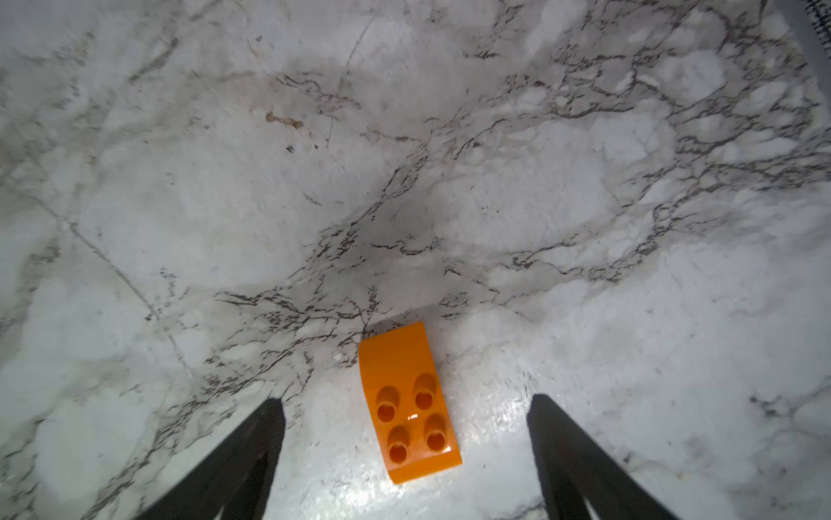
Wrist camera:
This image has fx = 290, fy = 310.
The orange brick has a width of 0.031 meters.
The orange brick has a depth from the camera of 0.121 meters.
